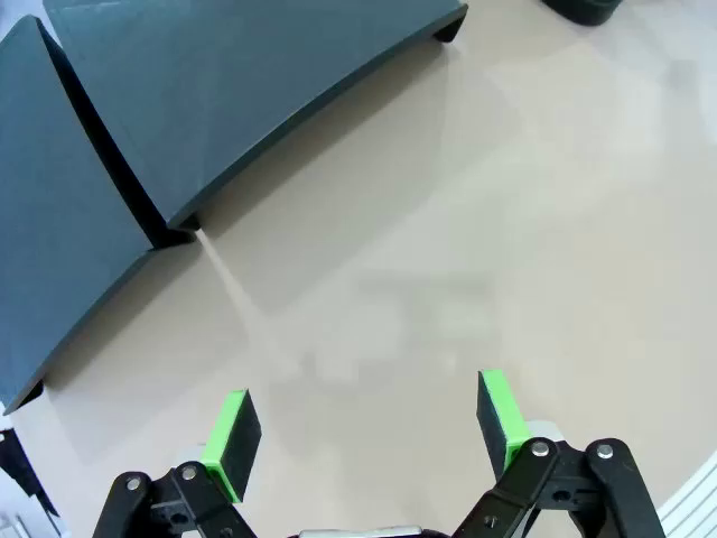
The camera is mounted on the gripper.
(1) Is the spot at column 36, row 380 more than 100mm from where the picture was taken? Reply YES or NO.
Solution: YES
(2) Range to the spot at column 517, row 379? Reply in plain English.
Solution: The camera depth at the spot at column 517, row 379 is 230mm.
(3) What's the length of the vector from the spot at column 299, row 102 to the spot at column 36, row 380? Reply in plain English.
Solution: Straight-line distance, the spot at column 299, row 102 to the spot at column 36, row 380: 263mm.
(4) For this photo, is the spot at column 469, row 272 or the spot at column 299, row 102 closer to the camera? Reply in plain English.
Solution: Of the spot at column 469, row 272 and the spot at column 299, row 102, the one in front from the camera's view is the spot at column 299, row 102.
